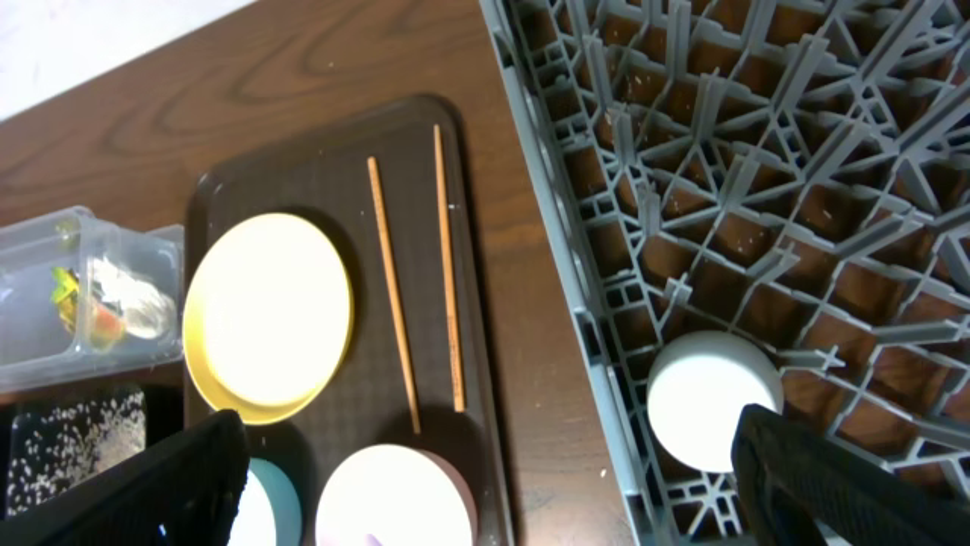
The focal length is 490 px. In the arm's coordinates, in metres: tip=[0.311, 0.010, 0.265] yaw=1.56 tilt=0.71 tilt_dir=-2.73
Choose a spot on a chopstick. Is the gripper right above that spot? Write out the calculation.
Chopstick: at (372, 161)
Going straight down, the gripper lands at: (594, 403)
Gap right in the picture ≈ -0.196 m
Gap up in the picture ≈ 0.201 m
Picture right, in the arm's axes = (cos(yaw), sin(yaw)) = (cos(1.56), sin(1.56)) = (0.011, 1.000)
Picture up, in the arm's axes = (-sin(yaw), cos(yaw)) = (-1.000, 0.011)
Move = gap right × picture right + gap up × picture up = -0.196 × (0.011, 1.000) + 0.201 × (-1.000, 0.011) = (-0.203, -0.194) m
Goal = tip + move = (0.311, 0.010) + (-0.203, -0.194) = (0.108, -0.184) m
Length of the move = √((-0.203)² + (-0.194)²) = 0.281 m
Lined up (within 0.02 m)? 0.281 ≥ 0.02, so no
